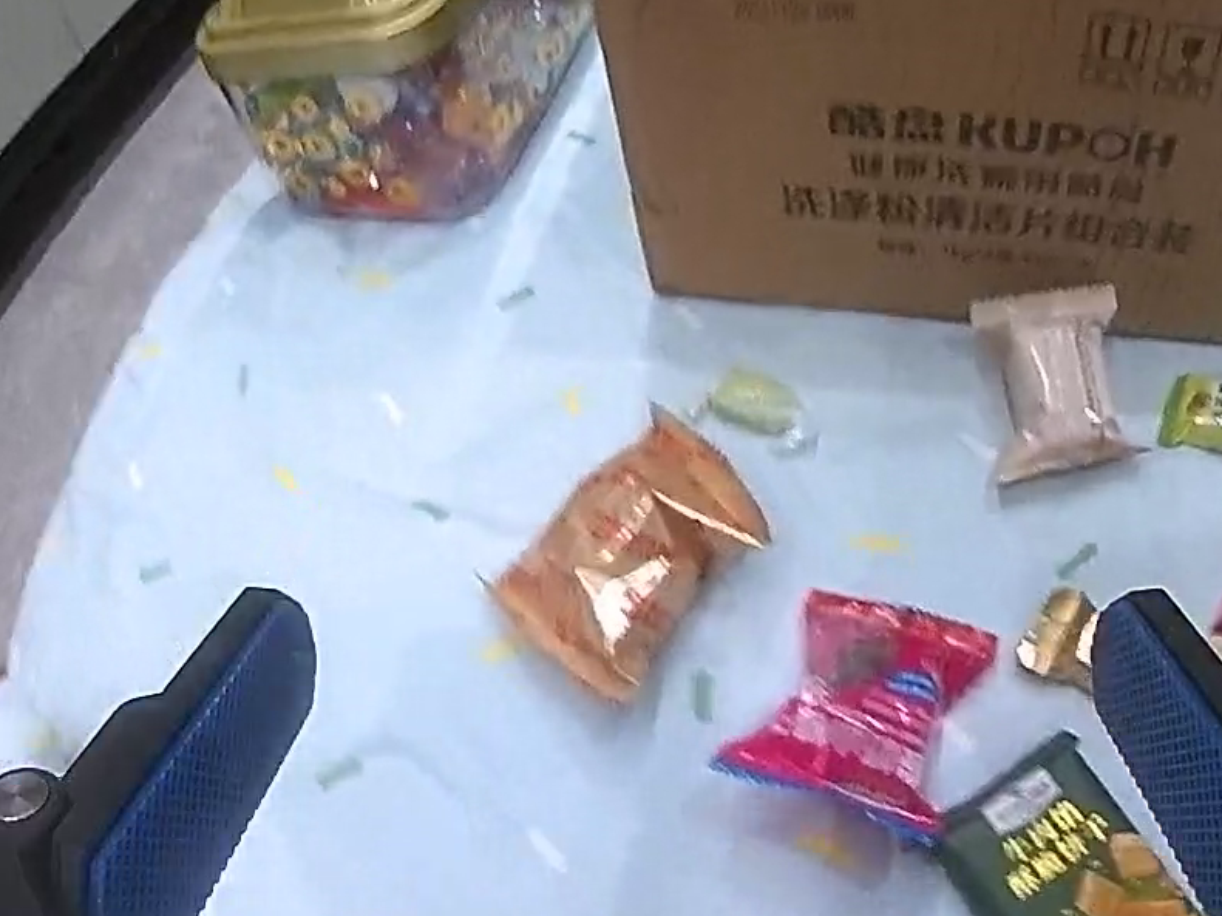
If you start at the beige bar and move toward the orange packet seen at (631, 569) in the picture, do you go down or up? down
From the camera's view, compared with the orange packet seen at (631, 569), is the dark green chip packet seen at (1086, 909) right or left? right
For a robot that picked up the orange packet seen at (631, 569), which way would it carry it to reach the light green sachet, left or right in the frame? right
In the robot's view, is the orange packet seen at (631, 569) wider than 8.6 cm? No.
